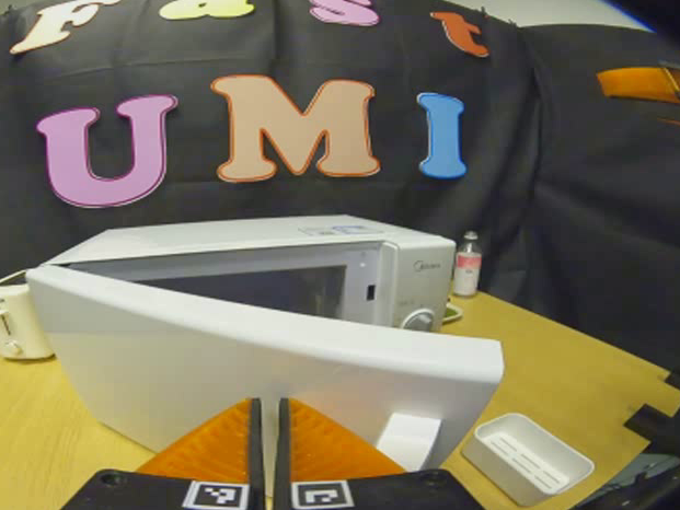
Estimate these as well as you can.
the microwave door at <273, 363> camera distance (inches):
5.7
depth reading for the tabletop at <10, 445> (inches):
7.7
closer: the point at <470, 396> or the point at <266, 201>:
point at <470, 396>
range to the point at <191, 407> (inches):
7.1
